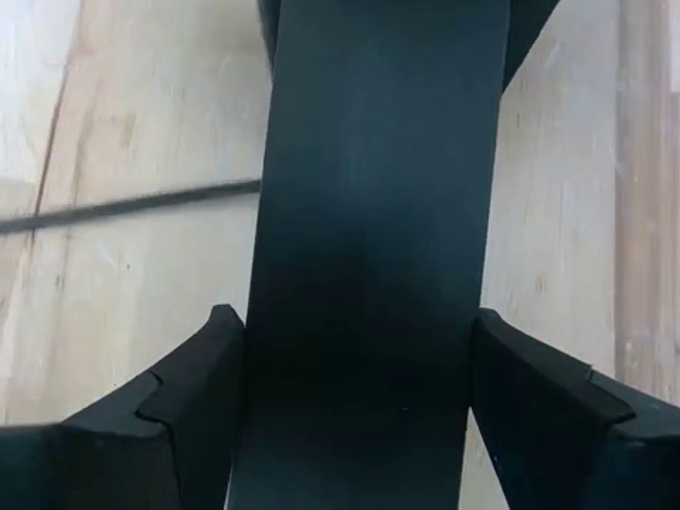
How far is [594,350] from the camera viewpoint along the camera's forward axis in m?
0.152

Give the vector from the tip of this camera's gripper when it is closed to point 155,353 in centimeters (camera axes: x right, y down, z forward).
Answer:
(-6.6, 1.3, 3.8)

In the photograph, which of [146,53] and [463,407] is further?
[146,53]

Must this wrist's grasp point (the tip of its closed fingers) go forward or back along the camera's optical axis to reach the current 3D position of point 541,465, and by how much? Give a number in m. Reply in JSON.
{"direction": "back", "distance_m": 0.035}

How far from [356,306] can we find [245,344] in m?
0.024

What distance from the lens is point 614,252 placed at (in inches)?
6.20

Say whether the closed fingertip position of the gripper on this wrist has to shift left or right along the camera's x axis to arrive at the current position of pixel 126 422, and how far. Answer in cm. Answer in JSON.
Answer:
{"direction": "left", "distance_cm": 3.2}

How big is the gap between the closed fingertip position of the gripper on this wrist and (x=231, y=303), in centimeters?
6.1

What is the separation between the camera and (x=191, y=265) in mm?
154

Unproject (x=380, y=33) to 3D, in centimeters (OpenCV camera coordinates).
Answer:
(0.9, -4.8, 10.0)

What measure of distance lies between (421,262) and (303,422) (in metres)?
0.041

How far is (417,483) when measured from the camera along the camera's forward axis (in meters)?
0.095

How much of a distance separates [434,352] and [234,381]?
0.133ft

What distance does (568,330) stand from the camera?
0.501ft

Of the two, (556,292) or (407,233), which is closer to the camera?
(407,233)

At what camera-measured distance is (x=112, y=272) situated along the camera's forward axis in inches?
5.96

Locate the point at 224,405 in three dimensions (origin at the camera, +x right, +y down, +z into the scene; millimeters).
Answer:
(-20, 26, 78)

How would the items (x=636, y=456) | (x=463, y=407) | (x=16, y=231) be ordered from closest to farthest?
(x=636, y=456) < (x=463, y=407) < (x=16, y=231)

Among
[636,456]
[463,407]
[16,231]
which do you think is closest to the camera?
[636,456]

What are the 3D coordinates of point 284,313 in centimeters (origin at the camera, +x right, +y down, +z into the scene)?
(-1.1, 1.2, 9.4)

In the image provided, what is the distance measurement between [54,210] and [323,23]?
0.377 feet

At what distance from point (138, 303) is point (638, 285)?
166mm

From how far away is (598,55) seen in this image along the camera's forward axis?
0.562 feet

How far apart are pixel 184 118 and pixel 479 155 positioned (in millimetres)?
109

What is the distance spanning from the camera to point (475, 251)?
98mm

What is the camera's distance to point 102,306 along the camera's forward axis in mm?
148
